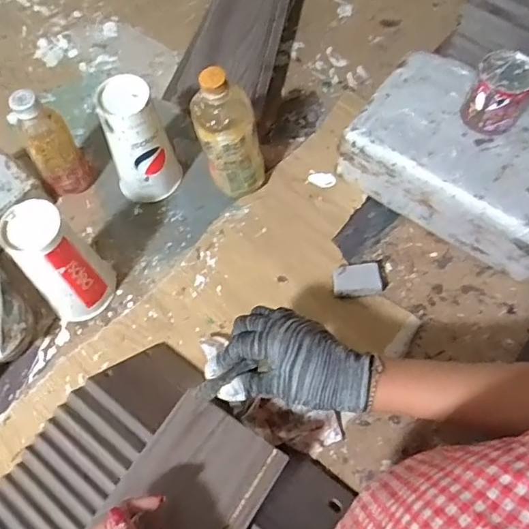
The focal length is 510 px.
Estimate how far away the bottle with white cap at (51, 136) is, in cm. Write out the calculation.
Endpoints: (18, 90), (79, 193)
True size ≈ 15.6 cm
Size in the image = √((79 - 18)² + (193 - 90)²) = 120 px
Depth = focal length × true size / size in the image = 510 × 15.6 / 120 = 66.3 cm
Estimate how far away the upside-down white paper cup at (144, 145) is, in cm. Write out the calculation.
Endpoints: (110, 77), (159, 200)
True size ≈ 17.1 cm
Size in the image = √((159 - 110)² + (200 - 77)²) = 132 px
Depth = focal length × true size / size in the image = 510 × 17.1 / 132 = 66.1 cm
